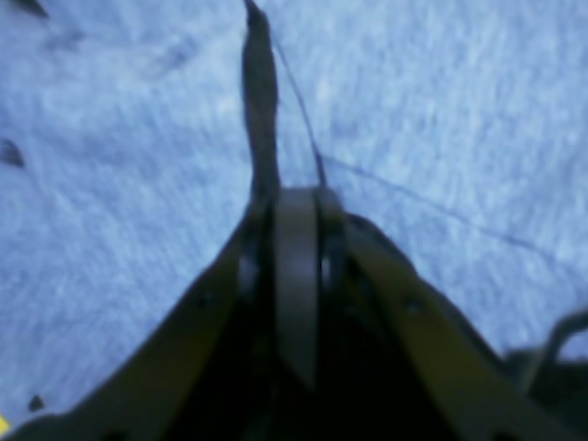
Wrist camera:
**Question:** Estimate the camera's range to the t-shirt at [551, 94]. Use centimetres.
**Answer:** 12.4 cm

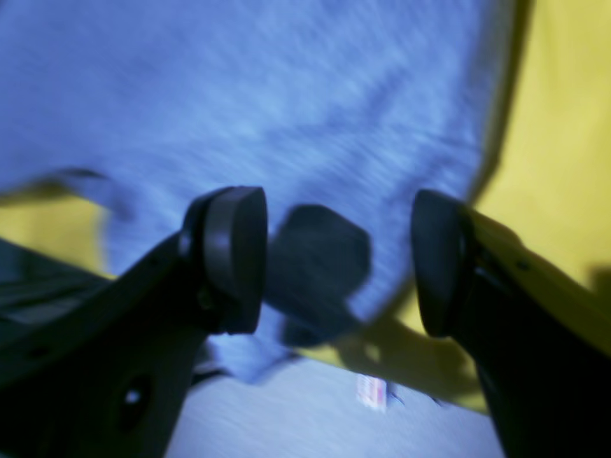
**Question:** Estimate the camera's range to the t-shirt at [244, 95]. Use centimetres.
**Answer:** 16.3 cm

